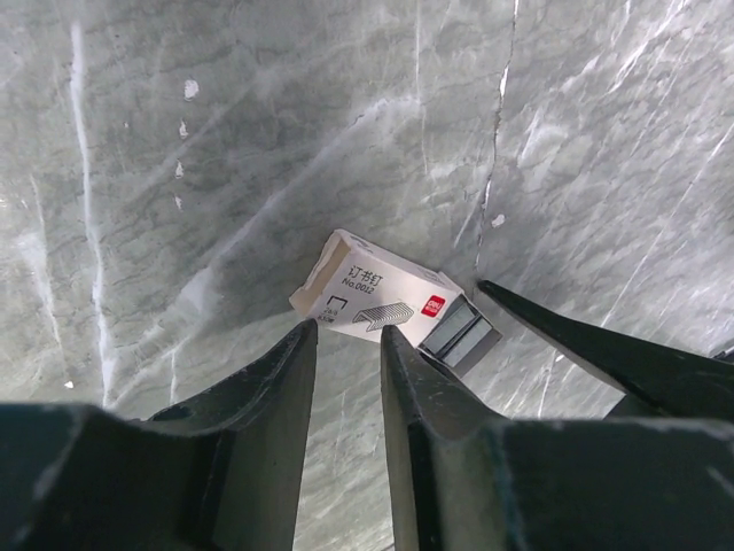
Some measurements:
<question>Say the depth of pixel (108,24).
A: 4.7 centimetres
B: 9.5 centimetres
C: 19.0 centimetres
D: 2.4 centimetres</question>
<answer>B</answer>
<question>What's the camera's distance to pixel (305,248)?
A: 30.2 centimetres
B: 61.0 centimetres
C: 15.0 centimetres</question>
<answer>C</answer>
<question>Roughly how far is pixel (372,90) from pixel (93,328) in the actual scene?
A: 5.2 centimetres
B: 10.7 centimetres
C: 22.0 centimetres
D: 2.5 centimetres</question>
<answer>B</answer>
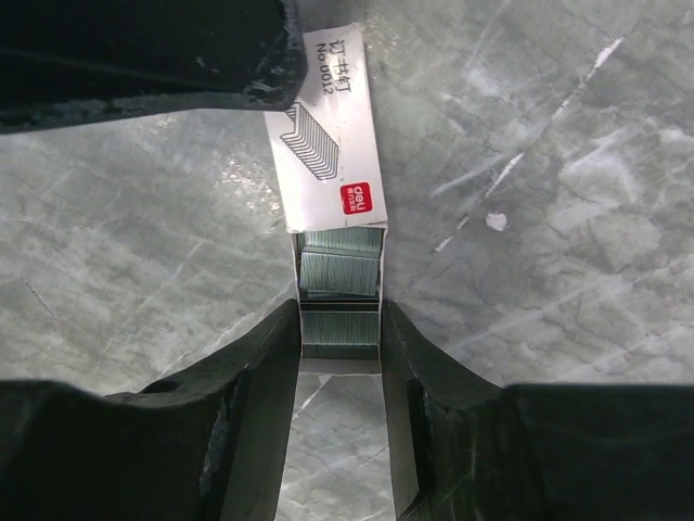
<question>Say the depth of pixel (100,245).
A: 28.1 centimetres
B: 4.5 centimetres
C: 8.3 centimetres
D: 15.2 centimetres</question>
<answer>D</answer>
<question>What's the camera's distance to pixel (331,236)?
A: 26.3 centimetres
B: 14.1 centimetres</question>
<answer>B</answer>
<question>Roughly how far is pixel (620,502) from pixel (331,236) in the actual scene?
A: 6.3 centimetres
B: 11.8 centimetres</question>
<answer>B</answer>
